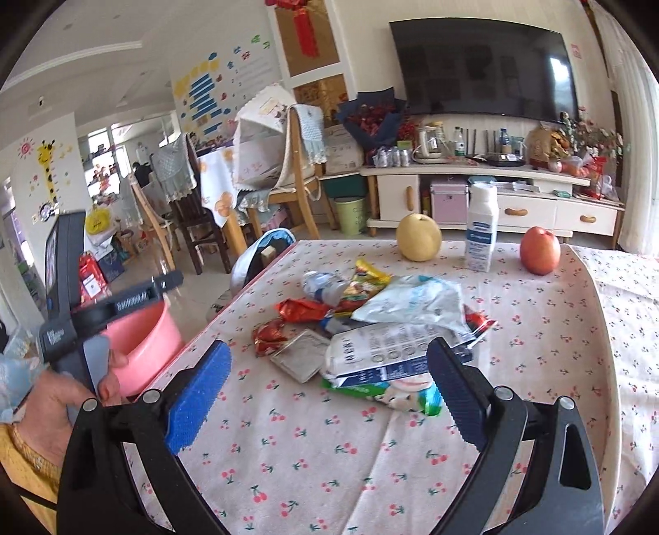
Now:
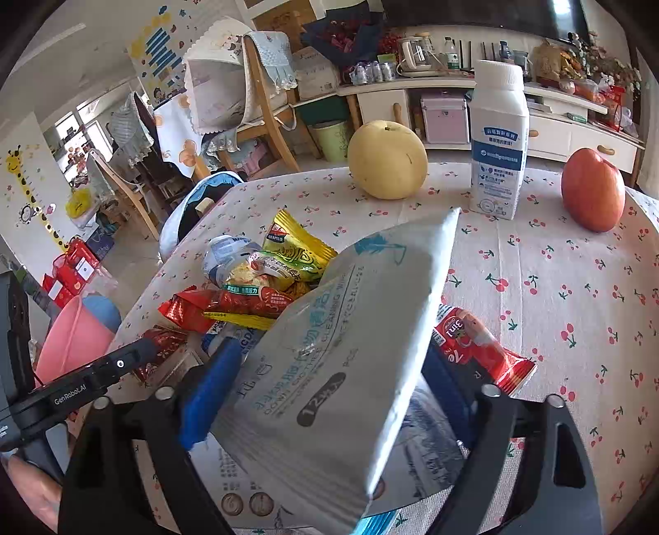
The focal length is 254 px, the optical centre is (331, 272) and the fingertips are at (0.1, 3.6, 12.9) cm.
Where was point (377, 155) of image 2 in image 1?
[416, 234]
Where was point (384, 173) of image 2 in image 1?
[418, 245]
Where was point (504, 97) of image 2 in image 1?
[483, 206]
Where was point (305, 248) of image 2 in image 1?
[380, 279]
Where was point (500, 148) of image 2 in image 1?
[480, 232]
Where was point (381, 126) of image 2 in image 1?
[418, 217]
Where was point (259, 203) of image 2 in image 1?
[328, 256]
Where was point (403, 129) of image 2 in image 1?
[430, 220]
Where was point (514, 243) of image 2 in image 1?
[487, 283]
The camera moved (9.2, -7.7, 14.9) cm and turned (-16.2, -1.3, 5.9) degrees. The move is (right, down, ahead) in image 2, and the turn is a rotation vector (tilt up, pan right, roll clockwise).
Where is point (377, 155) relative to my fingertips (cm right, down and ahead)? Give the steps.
In image 1: (416, 234)
Lens distortion: too large to triangulate
Estimated depth ≈ 20.7 cm
Right of the camera ≈ 4.1 cm
Down from the camera ≈ -10.4 cm
From the fingertips = (right, down, depth) - fingertips = (4.1, -10.4, 20.7) - (0.1, 3.6, 12.9) = (4.0, -14.0, 7.8) cm
If I closed now, would that point be between the fingertips? no
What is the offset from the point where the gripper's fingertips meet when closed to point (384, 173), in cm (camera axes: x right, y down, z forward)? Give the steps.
In image 1: (418, 245)
Lens distortion: too large to triangulate
Estimated depth ≈ 21.4 cm
Right of the camera ≈ 4.8 cm
Down from the camera ≈ -9.0 cm
From the fingertips = (right, down, depth) - fingertips = (4.8, -9.0, 21.4) - (0.1, 3.6, 12.9) = (4.7, -12.6, 8.5) cm
If I closed now, would that point be between the fingertips? no
